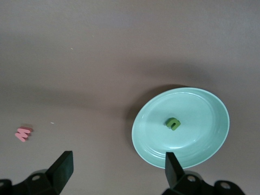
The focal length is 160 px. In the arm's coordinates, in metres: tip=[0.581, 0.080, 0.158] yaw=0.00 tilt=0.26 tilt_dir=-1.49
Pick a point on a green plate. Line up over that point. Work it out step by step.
Green plate: at (203, 140)
Spot straight below the gripper: (122, 98)
Gap right in the image ≈ 0.177 m
Gap up in the image ≈ -0.101 m
Image right, in the arm's axes = (cos(yaw), sin(yaw)) = (cos(0.00), sin(0.00)) = (1.000, 0.000)
Image up, in the arm's axes = (-sin(yaw), cos(yaw)) = (0.000, 1.000)
Move = gap right × image right + gap up × image up = 0.177 × (1.000, 0.000) + (-0.101) × (0.000, 1.000) = (0.177, -0.101) m
Target = tip + move = (0.581, 0.080) + (0.177, -0.101) = (0.758, -0.021) m
Length of the move = √(0.177² + (-0.101)²) = 0.204 m
Lined up to begin with (within 0.02 m)? 0.204 ≥ 0.02, so no
